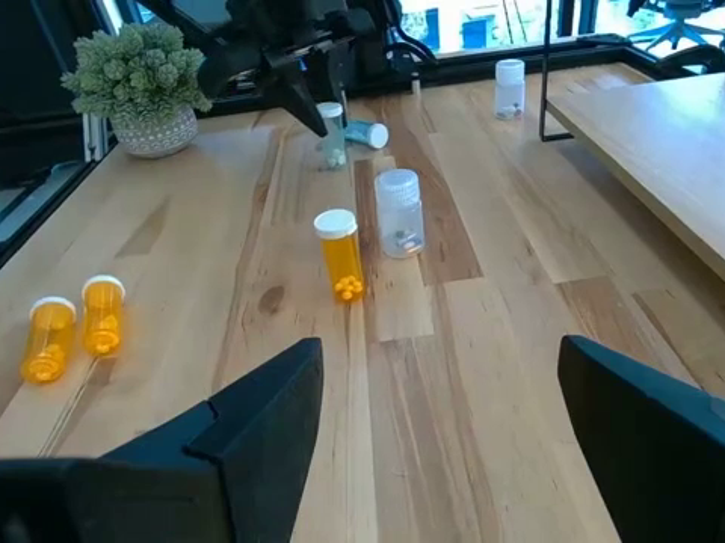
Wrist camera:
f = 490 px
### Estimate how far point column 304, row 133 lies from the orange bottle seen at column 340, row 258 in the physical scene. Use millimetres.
Roughly 351 mm.

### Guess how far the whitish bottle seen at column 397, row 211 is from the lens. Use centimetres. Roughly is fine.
Around 35 cm.

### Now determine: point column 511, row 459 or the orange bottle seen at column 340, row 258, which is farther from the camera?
Farther: the orange bottle seen at column 340, row 258

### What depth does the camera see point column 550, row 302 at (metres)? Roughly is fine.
0.31 m or so.

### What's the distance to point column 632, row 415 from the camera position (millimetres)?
Depth: 74 mm.

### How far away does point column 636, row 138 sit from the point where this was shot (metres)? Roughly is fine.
That's 0.39 m.

